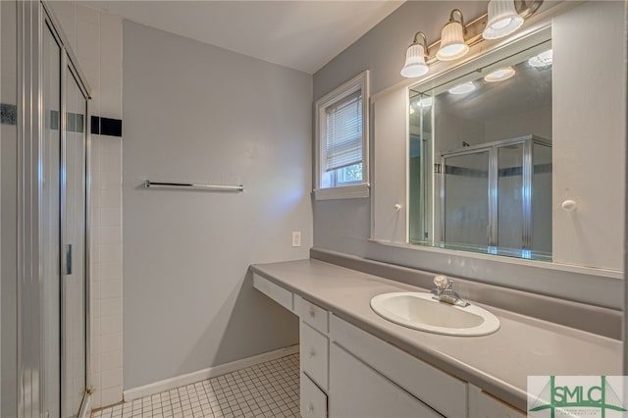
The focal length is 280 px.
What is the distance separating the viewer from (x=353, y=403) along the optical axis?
1101 mm

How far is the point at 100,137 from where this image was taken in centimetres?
163

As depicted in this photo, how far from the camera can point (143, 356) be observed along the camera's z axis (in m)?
1.77

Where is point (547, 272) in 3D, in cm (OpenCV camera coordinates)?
(86, 23, 102)

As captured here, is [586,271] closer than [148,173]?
Yes

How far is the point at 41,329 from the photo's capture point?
0.97 metres

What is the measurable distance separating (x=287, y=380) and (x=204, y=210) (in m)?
1.33

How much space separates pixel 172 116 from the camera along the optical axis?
6.04ft

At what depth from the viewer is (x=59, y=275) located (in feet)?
3.86

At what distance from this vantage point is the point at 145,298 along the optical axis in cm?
177

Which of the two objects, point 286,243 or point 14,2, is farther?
point 286,243

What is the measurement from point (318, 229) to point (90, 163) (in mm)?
1582

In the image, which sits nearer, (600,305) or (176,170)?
(600,305)

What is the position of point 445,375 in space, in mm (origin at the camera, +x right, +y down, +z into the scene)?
(364, 458, 764)

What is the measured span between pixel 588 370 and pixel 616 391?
0.09m

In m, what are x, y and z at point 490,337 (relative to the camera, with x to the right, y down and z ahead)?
(0.56, 0.41, 0.88)

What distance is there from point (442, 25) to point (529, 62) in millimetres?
488

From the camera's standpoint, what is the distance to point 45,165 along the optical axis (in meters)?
1.02

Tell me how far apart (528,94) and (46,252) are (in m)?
1.93

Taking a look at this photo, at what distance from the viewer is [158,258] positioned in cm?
180

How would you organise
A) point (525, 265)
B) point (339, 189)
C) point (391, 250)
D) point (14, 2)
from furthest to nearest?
point (339, 189)
point (391, 250)
point (525, 265)
point (14, 2)

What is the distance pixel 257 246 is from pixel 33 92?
149 centimetres

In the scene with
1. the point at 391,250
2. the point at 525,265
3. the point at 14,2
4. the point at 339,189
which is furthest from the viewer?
the point at 339,189
